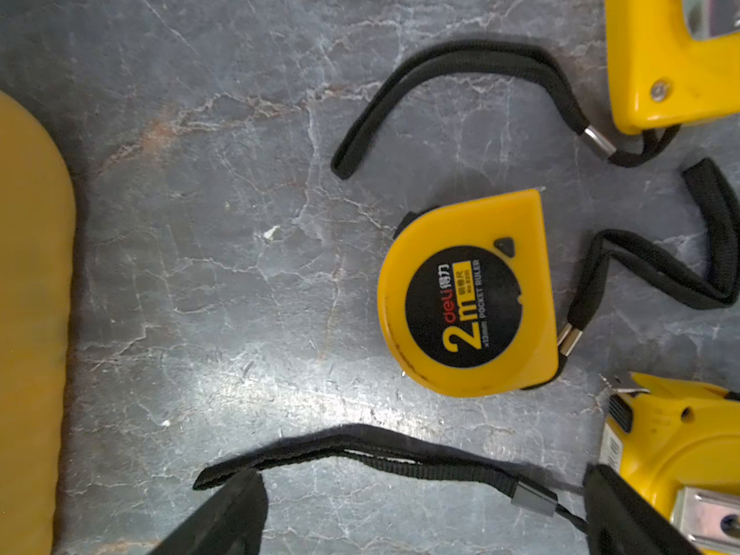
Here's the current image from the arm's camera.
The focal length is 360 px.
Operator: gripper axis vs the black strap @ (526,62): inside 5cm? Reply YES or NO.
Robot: NO
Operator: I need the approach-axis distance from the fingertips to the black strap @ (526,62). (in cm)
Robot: 7.7cm
